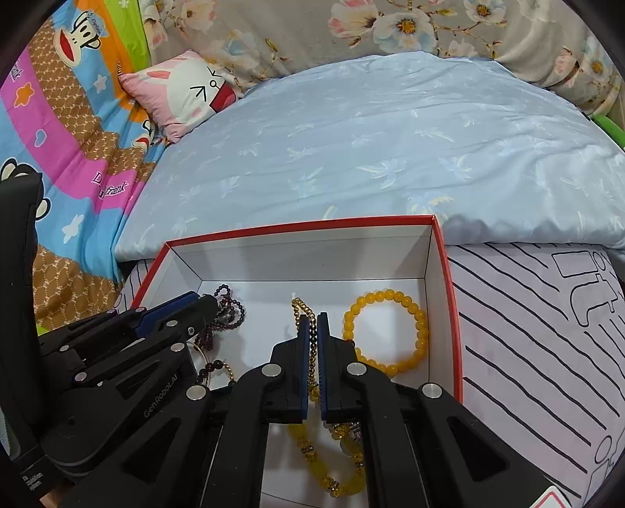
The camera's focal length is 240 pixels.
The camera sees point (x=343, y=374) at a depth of 76mm.
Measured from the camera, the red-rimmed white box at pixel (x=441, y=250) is 117mm away.
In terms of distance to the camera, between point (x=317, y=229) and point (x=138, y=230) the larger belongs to point (x=138, y=230).
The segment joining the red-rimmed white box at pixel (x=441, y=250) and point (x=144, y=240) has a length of 344mm.
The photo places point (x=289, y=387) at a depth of 73mm.
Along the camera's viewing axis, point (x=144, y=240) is 276mm out.
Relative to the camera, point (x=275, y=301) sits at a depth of 203mm.
